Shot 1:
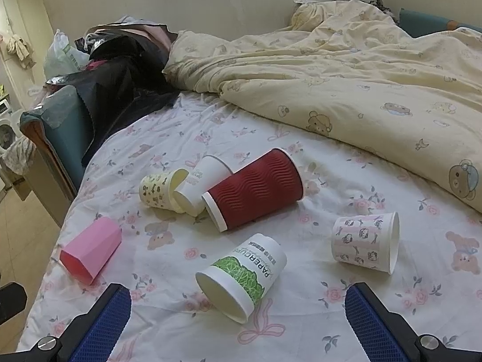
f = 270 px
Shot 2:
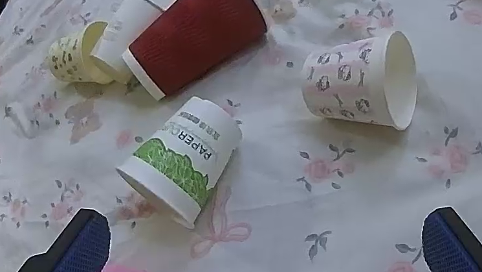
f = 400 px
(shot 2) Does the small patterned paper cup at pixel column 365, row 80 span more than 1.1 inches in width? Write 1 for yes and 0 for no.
1
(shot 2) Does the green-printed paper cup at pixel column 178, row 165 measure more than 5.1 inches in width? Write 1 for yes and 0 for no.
0
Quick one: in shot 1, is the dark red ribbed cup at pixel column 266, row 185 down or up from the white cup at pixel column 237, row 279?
up
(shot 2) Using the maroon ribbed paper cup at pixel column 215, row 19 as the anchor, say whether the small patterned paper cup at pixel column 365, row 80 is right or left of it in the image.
right
